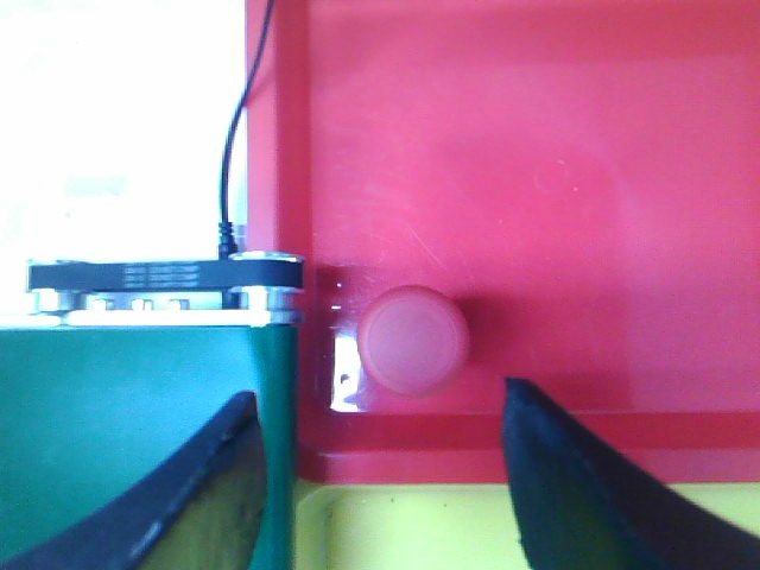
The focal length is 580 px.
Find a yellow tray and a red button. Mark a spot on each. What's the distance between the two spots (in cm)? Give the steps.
Yellow tray: at (404, 527), depth ≈ 26.3 cm
Red button: at (412, 340), depth ≈ 19.4 cm
Offset across the image ≈ 9.2 cm
Depth offset = 26.3 - 19.4 = 6.9 cm
Straight-line distance = sqrt(offset across the image^2 + depth offset^2) = sqrt(9.2^2 + 6.9^2) = 11.5 cm
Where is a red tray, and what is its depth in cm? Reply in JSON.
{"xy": [570, 179], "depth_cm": 27.3}
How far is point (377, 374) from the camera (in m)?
0.194
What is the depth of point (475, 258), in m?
0.272
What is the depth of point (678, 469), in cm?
23.0
